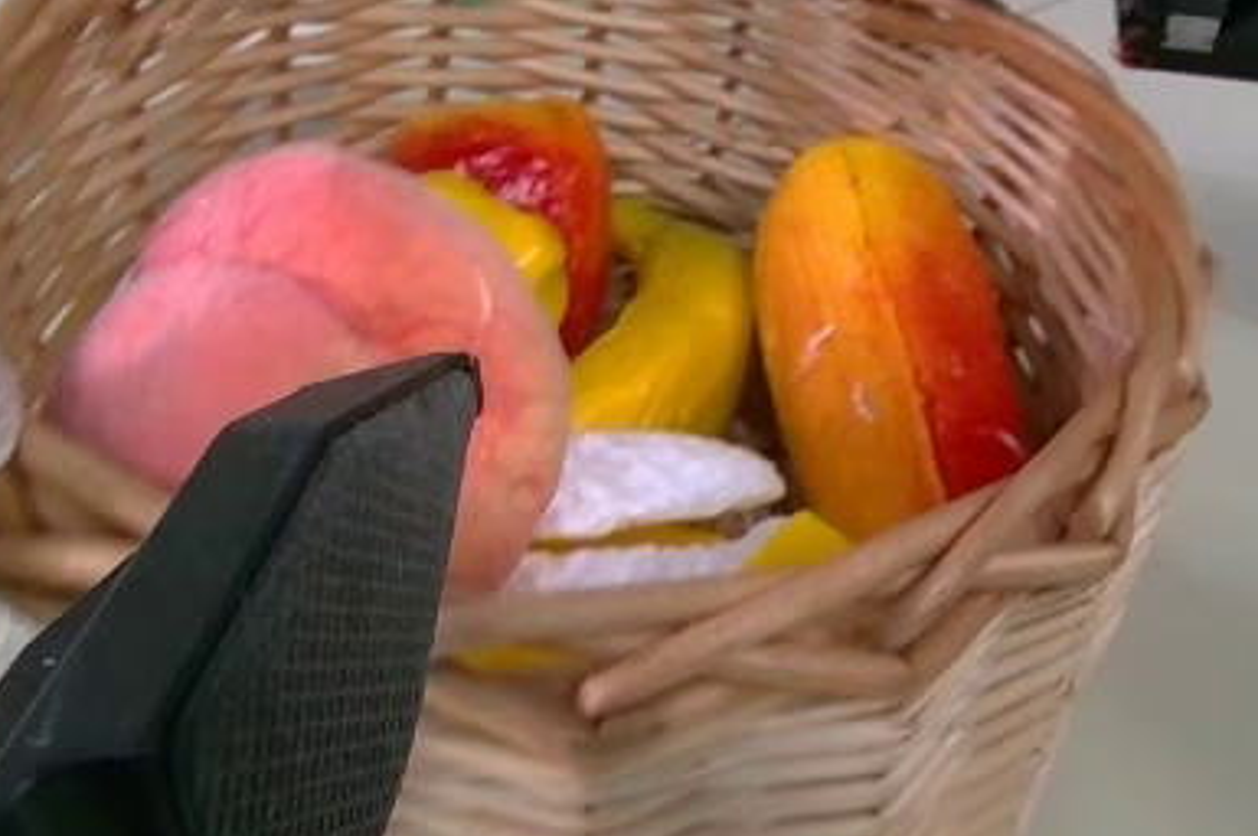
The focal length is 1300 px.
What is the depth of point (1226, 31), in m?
0.230
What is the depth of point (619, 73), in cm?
29.3
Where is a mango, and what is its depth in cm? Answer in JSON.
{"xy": [893, 377], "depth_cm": 22.3}
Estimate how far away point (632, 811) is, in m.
0.128
